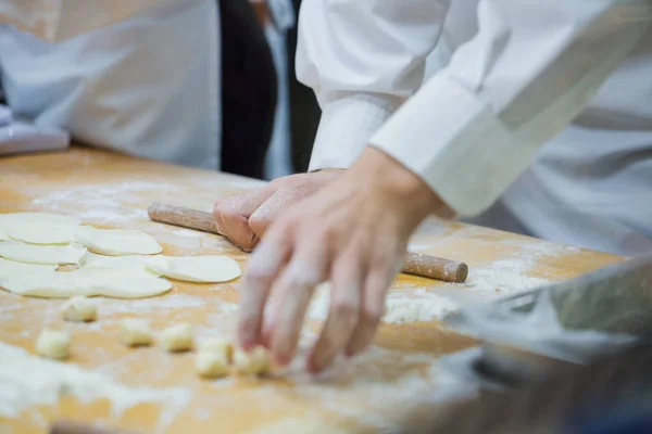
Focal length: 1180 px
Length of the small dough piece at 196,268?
81 millimetres
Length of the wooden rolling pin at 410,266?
293 millimetres
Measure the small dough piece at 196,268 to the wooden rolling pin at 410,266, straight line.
192 millimetres
